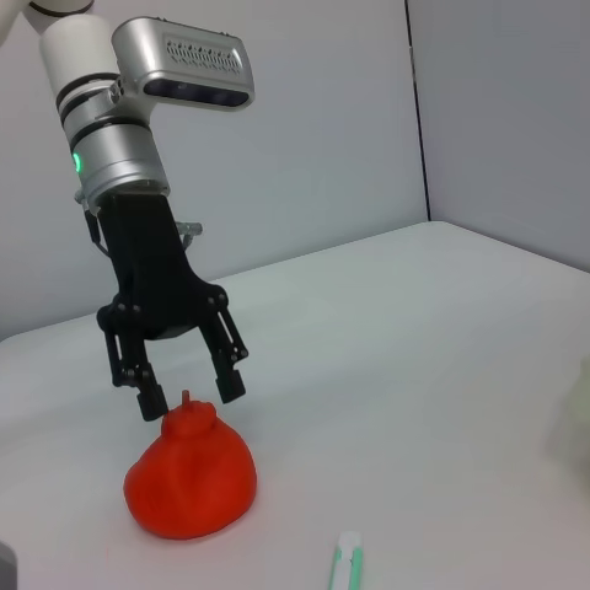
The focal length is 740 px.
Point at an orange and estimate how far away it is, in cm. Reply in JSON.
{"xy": [189, 472], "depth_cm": 45.8}
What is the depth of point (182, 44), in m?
0.443
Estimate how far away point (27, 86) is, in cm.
80.8
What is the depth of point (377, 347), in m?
0.681
